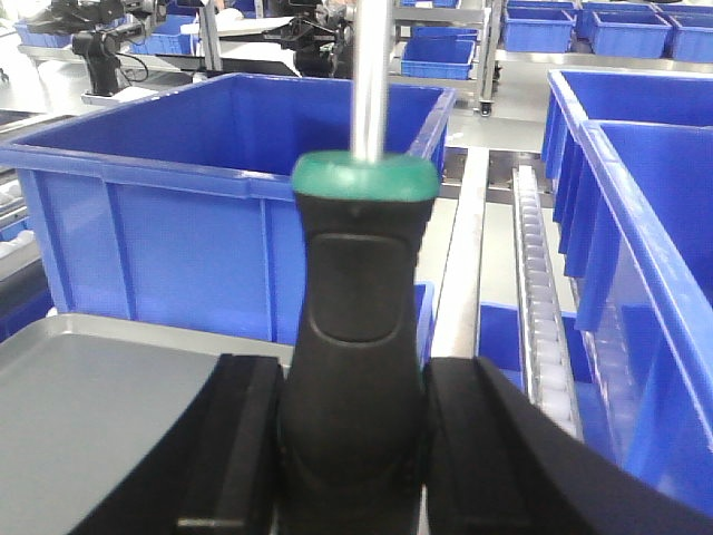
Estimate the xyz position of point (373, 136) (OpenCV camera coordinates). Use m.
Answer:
(0.003, -0.021, 0.101)

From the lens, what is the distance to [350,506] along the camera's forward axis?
0.101 metres

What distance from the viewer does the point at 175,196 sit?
1.452 feet

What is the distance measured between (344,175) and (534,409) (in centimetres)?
5.2

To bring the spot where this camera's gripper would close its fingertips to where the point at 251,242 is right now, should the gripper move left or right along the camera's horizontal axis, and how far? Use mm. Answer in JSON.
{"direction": "left", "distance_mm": 84}

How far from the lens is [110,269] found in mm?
498

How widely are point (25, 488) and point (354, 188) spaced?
37.4cm

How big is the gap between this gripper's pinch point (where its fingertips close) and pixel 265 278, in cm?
34.7

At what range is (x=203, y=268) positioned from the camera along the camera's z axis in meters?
0.471

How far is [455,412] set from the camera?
10.4 cm

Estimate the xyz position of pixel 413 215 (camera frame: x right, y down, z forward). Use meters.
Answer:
(0.011, -0.006, 0.099)

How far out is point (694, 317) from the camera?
0.261 m

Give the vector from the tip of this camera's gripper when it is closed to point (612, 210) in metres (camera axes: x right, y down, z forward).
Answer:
(0.183, -0.057, 0.274)

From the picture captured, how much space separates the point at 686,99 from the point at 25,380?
1.017 metres

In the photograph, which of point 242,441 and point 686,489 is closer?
point 242,441

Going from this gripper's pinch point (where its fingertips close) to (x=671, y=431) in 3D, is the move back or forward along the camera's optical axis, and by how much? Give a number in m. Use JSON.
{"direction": "forward", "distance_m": 0.162}

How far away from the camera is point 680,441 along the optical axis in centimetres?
27.0

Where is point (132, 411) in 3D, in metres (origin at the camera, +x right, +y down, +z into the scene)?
(-0.170, 0.124, 0.422)

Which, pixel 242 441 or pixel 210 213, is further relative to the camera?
pixel 210 213

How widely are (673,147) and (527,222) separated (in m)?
0.289

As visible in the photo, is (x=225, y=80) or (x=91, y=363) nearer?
(x=91, y=363)

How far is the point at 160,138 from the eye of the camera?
0.680 metres

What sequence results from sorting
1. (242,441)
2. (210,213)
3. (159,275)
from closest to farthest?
(242,441)
(210,213)
(159,275)

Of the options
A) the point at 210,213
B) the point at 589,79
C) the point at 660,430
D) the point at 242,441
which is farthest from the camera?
the point at 589,79

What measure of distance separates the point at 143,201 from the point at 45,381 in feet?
0.550

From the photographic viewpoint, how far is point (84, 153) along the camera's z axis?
17.87 inches

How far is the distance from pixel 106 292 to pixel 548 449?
500mm
